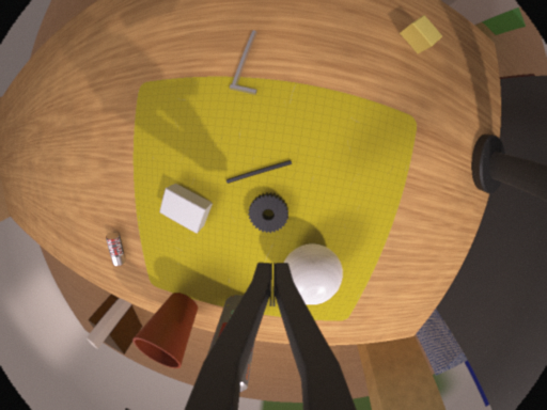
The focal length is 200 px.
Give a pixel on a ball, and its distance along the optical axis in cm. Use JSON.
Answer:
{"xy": [315, 272], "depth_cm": 17.1}

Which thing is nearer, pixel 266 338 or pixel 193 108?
pixel 193 108

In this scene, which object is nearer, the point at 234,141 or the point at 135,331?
the point at 234,141

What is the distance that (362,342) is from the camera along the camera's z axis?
29.7 centimetres

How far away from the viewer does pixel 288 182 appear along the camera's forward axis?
0.205 metres

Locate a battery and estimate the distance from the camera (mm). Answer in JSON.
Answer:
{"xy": [115, 248], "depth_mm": 233}

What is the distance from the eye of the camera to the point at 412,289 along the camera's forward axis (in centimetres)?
24.8

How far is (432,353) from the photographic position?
0.924 m

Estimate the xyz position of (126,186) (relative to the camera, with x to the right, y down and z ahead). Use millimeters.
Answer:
(-204, -26, 220)

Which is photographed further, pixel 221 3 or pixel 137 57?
pixel 137 57

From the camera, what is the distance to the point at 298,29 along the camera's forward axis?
15.0cm

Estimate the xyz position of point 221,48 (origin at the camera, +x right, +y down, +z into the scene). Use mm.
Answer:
(-56, -170, 161)

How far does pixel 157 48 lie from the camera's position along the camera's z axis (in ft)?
0.521

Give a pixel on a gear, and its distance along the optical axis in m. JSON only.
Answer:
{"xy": [265, 219], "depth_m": 0.208}

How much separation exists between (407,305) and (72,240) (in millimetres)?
704

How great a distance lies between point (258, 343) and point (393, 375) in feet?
4.763

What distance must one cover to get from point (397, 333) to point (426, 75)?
0.453 meters

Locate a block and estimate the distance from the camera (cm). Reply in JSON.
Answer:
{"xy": [185, 207], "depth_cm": 19.7}

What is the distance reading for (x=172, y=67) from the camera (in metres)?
0.169

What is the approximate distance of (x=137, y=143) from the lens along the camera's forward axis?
200 mm

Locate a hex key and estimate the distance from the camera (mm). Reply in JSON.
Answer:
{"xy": [240, 67], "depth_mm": 164}

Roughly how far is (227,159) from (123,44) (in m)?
0.247

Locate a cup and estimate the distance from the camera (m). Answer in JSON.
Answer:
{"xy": [168, 331], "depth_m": 0.196}
